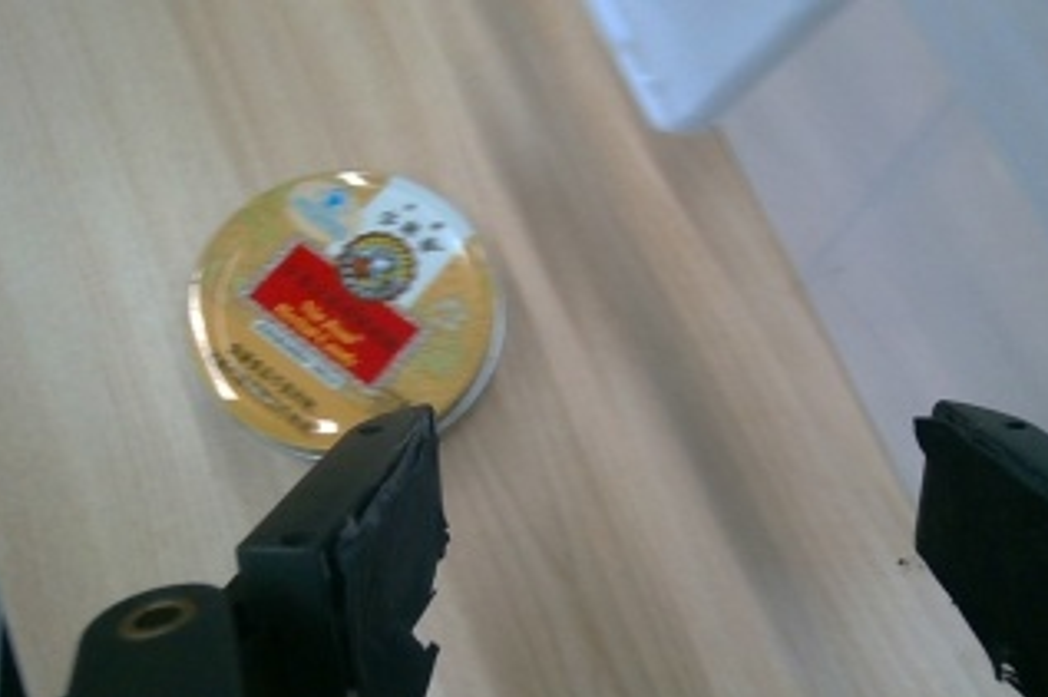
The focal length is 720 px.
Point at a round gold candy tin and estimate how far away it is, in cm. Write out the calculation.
Position in the image: (345, 308)
Edge pixels: (197, 342), (490, 275)
Apparent span = sqrt((490 - 197)^2 + (342 - 275)^2) = 301 px
Actual span: about 6.7 cm
Depth = focal length * actual span / apparent span = 720 * 6.7 / 301 = 16.0 cm
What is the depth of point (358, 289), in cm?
16.7
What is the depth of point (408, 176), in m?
0.201
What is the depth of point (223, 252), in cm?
16.6
